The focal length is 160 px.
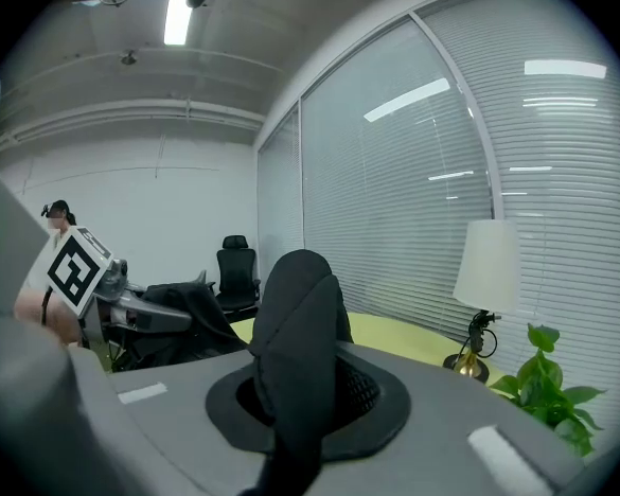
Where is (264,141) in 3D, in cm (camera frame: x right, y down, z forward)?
(-58.0, -135.9, 180.8)

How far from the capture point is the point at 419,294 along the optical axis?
1.838 feet

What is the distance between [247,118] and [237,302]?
2.377m

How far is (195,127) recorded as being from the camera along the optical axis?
1760mm

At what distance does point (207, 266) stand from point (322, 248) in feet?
5.638

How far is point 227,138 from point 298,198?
6.172ft

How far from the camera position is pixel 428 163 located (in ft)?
1.658

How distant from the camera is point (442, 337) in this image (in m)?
0.419

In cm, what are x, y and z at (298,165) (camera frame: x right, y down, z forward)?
(-9.6, -67.1, 123.2)

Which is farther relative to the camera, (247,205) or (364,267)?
(247,205)

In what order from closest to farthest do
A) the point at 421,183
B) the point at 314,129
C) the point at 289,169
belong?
1. the point at 421,183
2. the point at 314,129
3. the point at 289,169

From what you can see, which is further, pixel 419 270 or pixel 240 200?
pixel 240 200

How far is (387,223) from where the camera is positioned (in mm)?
678

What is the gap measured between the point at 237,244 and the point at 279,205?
919 millimetres

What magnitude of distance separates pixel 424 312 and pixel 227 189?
8.112ft

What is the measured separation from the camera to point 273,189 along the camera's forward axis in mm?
1636

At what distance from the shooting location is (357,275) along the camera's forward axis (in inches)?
32.37

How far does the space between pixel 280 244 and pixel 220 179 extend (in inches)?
55.35

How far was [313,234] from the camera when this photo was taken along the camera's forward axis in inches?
44.09

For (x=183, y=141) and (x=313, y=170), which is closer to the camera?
(x=313, y=170)

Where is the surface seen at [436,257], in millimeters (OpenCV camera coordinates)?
(476, 30, 510)

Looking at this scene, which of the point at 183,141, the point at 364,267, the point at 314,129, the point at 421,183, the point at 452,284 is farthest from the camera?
the point at 183,141

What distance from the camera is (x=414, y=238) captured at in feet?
1.897
